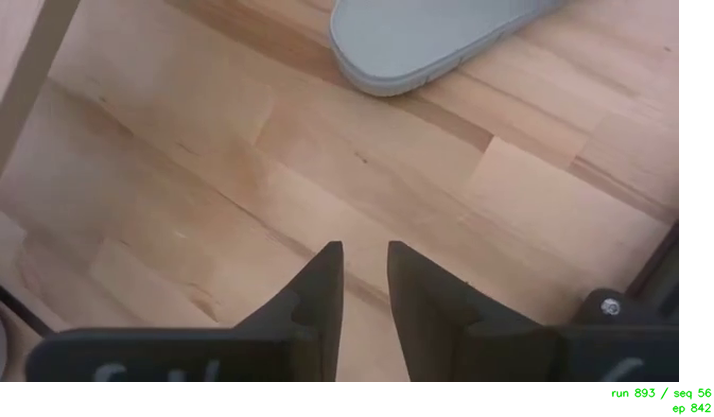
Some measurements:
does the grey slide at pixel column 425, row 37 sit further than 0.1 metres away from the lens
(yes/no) yes
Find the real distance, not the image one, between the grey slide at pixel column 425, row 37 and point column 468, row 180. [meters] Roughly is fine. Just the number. 0.10
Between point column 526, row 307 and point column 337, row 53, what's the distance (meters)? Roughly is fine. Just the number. 0.21
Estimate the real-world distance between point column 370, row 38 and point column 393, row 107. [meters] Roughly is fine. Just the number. 0.05
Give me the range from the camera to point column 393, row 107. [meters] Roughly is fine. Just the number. 0.25
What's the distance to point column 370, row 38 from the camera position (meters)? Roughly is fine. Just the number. 0.22
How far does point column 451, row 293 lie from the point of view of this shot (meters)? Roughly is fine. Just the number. 0.07
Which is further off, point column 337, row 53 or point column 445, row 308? point column 337, row 53
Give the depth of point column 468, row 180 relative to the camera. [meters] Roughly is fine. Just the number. 0.23
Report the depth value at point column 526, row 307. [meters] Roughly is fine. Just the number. 0.22
